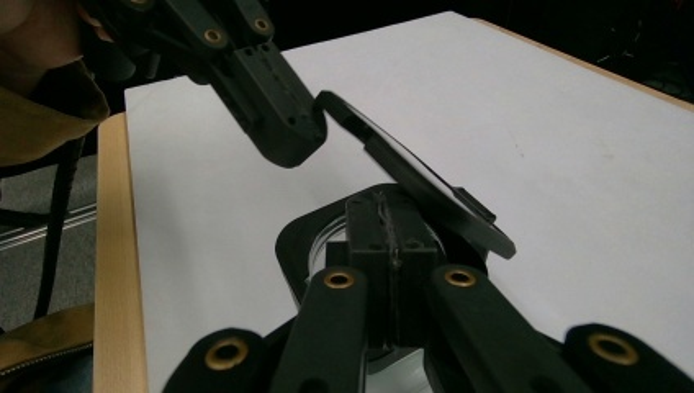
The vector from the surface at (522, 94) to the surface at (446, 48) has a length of 139 millimetres.
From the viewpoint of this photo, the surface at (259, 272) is 241 millimetres away.
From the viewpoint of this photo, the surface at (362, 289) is 66 millimetres away.
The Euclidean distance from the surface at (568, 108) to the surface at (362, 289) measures 381 millimetres.
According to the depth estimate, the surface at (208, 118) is 380 millimetres from the camera.
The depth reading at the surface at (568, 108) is 357 millimetres.
